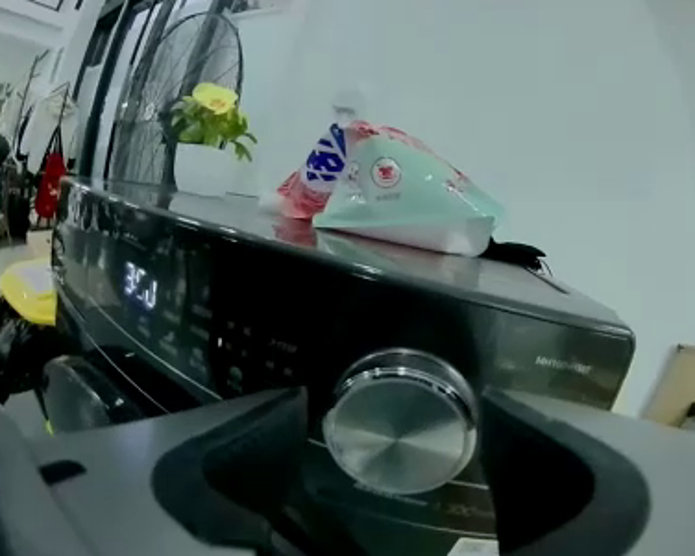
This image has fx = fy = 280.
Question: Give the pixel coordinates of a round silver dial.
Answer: (400, 425)

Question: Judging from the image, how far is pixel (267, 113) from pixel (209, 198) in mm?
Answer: Around 877 mm

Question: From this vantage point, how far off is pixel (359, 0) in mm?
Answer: Around 790 mm

